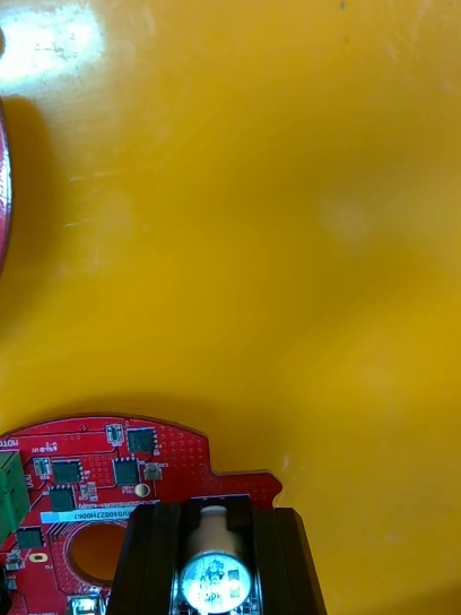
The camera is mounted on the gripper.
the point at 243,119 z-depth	0.092 metres.
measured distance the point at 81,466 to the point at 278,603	0.053 metres.
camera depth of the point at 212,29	0.085 metres.
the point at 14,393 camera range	0.106 metres.
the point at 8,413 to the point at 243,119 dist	0.088 metres.
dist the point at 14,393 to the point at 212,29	0.092 metres.
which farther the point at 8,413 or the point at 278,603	The point at 8,413.
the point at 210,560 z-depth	0.087 metres.
